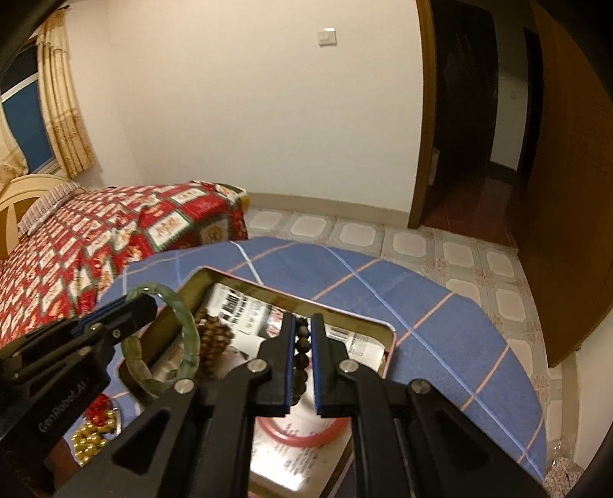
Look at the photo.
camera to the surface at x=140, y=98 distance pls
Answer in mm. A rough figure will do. Around 1186 millimeters
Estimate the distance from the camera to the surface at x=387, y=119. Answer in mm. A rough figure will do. Around 906 millimeters
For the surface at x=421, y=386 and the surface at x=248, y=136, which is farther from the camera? The surface at x=248, y=136
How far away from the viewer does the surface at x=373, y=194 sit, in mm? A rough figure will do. Around 1224 millimeters
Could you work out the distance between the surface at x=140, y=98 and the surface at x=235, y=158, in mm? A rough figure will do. Around 1057 millimeters
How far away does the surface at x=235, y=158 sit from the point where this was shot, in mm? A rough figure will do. Around 1363 millimeters
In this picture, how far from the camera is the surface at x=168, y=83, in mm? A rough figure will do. Around 1066 millimeters
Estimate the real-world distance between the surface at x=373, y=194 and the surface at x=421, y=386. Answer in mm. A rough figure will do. Around 1289 millimeters
